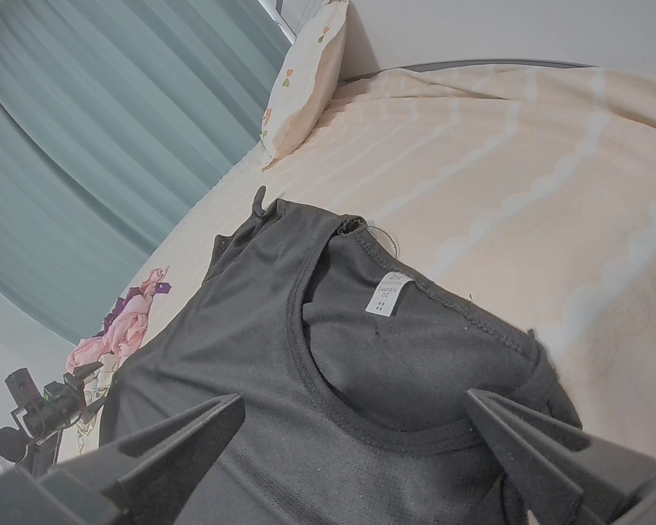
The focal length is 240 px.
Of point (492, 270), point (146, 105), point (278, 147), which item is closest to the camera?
point (492, 270)

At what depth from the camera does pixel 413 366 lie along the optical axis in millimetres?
109

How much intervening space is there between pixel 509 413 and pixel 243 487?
15.5 cm

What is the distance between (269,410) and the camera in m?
0.14

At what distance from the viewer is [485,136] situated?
7.51 inches

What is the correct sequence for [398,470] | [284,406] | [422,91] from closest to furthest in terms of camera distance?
[398,470] → [284,406] → [422,91]

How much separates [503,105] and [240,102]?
59.07 inches

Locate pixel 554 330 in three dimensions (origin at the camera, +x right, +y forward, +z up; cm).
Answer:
(9.7, 7.7, -2.9)

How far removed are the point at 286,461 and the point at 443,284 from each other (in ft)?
0.44

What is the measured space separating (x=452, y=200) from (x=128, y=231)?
197.6 centimetres

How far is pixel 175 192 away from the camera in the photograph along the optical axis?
1433 mm

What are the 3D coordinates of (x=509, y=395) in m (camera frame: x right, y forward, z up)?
(0.071, 0.073, -0.052)

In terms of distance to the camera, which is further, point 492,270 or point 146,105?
point 146,105

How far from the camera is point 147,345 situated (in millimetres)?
356

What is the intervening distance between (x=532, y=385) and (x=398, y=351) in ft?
0.21

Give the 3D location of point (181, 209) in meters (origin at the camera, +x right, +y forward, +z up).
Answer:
(-0.984, 1.508, 0.359)

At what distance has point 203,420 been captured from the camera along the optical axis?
66 millimetres

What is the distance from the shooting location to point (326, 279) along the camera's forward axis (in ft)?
0.59

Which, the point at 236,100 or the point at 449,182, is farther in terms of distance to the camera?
the point at 236,100

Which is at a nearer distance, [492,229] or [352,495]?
[352,495]

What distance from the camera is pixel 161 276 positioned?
2.028ft

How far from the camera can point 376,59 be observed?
0.47 metres

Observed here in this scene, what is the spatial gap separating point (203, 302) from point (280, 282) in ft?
0.49
